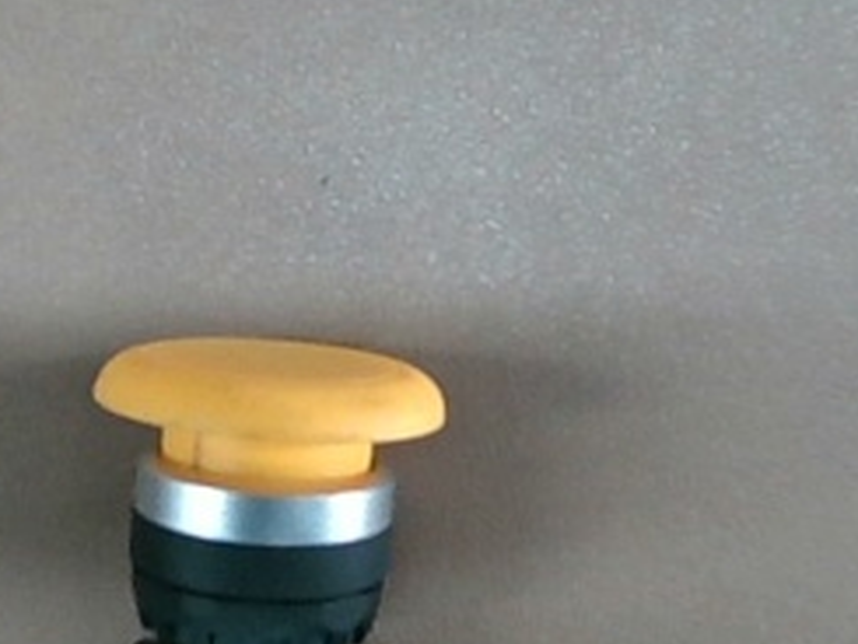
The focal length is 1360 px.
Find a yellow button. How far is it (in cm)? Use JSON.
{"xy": [250, 411], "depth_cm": 15.1}
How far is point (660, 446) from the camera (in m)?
0.172
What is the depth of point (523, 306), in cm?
17.2
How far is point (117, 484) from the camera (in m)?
0.172
